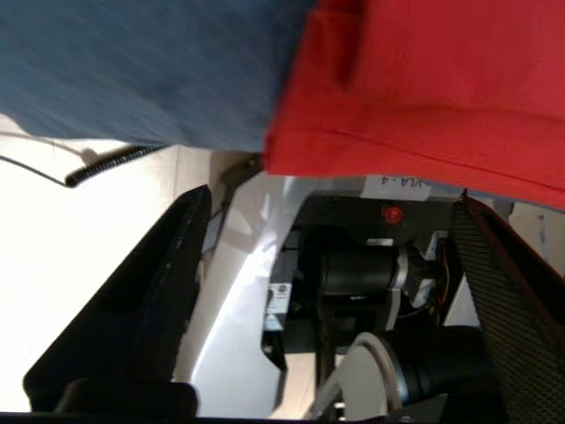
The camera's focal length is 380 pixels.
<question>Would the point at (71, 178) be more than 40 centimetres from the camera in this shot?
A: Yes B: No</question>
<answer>A</answer>
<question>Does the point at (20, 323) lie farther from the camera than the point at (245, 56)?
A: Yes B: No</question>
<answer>A</answer>
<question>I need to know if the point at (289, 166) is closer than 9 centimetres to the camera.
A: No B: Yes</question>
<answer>A</answer>
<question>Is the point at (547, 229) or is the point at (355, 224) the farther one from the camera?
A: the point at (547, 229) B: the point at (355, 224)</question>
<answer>A</answer>
